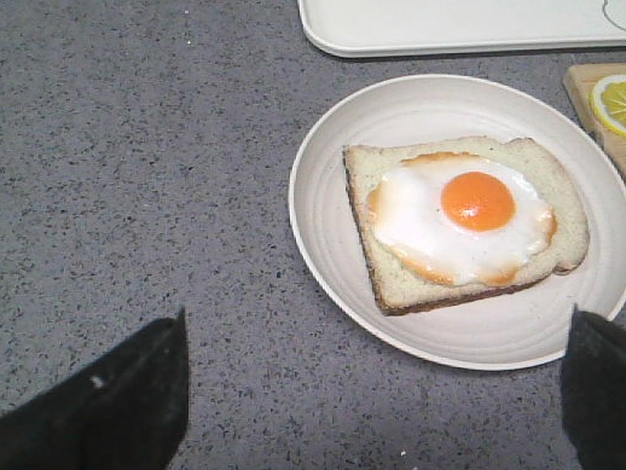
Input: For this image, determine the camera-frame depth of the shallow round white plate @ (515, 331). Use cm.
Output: Along the camera's viewing axis, the shallow round white plate @ (515, 331) is 31.7 cm out.
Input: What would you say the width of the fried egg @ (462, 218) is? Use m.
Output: Width-wise, the fried egg @ (462, 218) comes in at 0.089 m.
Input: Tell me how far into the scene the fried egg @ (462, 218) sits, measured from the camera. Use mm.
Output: The fried egg @ (462, 218) appears at a camera distance of 326 mm.
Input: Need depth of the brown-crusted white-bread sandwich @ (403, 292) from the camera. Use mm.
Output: From the viewpoint of this photo, the brown-crusted white-bread sandwich @ (403, 292) is 306 mm away.
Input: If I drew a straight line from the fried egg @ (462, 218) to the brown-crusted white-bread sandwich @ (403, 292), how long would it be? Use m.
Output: The straight-line distance between the fried egg @ (462, 218) and the brown-crusted white-bread sandwich @ (403, 292) is 0.055 m.
